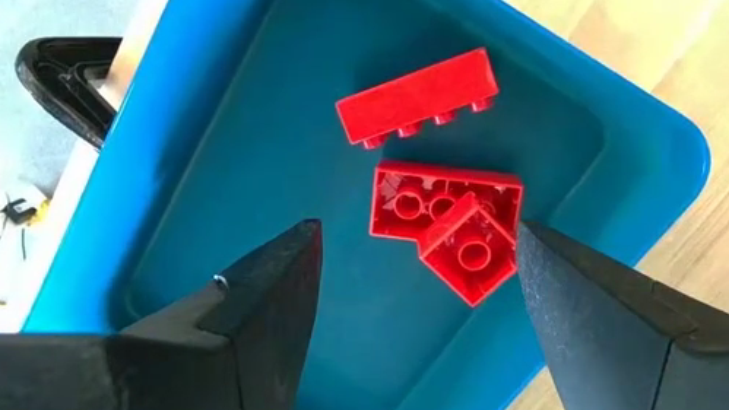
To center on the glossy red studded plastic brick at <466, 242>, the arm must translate right.
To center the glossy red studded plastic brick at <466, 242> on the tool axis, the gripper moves 2.3 cm to the right and 4.1 cm down.
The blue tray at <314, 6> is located 15.2 cm from the end effector's fingertips.
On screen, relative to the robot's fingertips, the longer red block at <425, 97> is higher.
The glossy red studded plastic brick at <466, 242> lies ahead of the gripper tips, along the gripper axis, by 7.2 cm.
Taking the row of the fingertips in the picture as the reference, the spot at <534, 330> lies below it.
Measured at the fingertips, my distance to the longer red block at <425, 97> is 9.4 cm.
